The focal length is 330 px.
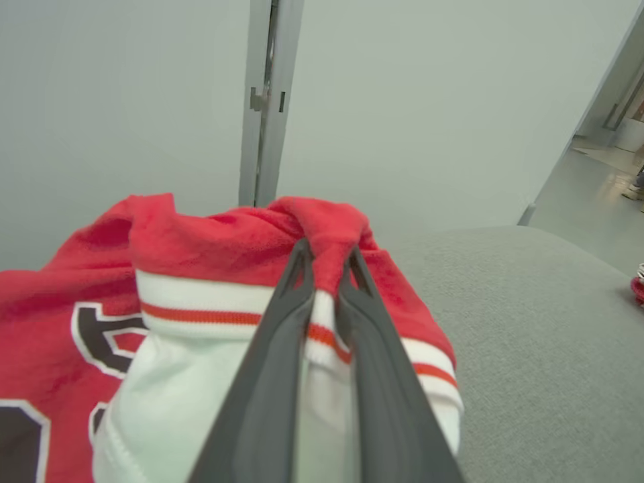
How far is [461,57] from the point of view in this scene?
66.7 cm

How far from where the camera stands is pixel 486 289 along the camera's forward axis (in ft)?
1.29

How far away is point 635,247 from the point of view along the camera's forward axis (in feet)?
5.66

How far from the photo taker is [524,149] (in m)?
0.93

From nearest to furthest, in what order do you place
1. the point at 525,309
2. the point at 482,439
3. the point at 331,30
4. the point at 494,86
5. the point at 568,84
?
the point at 482,439
the point at 525,309
the point at 331,30
the point at 494,86
the point at 568,84

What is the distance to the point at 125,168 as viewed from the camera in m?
0.51

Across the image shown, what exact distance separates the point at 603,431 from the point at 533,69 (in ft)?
2.70

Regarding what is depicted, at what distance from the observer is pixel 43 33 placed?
1.230ft

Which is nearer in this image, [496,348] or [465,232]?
[496,348]

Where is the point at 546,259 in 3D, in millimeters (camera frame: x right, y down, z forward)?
(352, 29, 510)

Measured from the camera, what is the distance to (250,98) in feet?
1.75

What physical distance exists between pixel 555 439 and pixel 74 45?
66.2 centimetres

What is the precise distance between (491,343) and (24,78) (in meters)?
0.64

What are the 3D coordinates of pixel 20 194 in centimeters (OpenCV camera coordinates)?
(-45.5, -7.0, 46.3)

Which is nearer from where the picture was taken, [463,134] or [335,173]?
[335,173]

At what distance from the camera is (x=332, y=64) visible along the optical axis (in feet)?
1.84

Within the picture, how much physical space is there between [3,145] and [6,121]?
36mm

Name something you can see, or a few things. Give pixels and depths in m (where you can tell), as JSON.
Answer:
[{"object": "pale wall", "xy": [87, 100], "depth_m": 0.436}, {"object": "garment", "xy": [207, 314]}]
